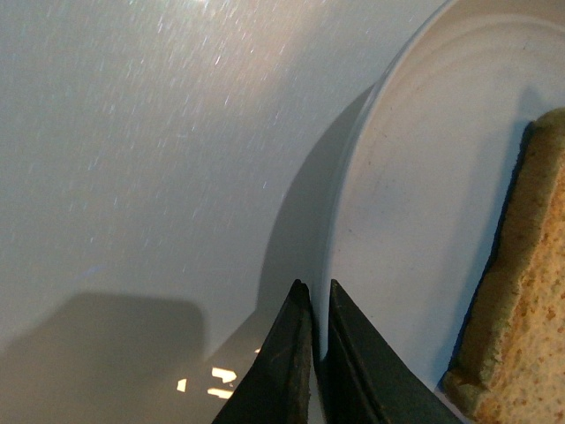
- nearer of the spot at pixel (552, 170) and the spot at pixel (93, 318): the spot at pixel (93, 318)
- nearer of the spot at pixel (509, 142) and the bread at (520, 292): the bread at (520, 292)
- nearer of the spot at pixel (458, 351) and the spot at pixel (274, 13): the spot at pixel (274, 13)
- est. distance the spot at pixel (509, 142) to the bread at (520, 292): 5.8 centimeters
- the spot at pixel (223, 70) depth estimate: 10.1 centimeters
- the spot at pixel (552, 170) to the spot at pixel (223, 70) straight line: 11.5 centimeters
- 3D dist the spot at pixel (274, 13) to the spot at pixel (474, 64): 7.0 centimeters
